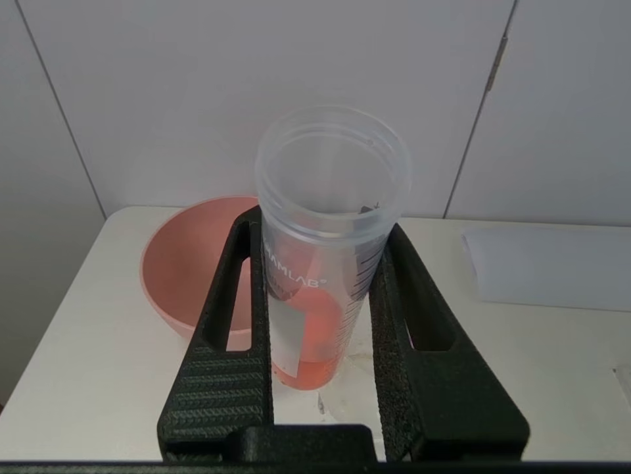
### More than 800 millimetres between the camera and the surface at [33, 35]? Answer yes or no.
No

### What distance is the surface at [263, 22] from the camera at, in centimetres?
34.3 centimetres

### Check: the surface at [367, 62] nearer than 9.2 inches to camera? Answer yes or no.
No

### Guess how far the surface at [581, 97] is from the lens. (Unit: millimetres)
393 millimetres

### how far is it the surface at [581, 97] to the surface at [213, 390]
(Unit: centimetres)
43.5 centimetres

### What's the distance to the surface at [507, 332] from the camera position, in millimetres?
393 millimetres

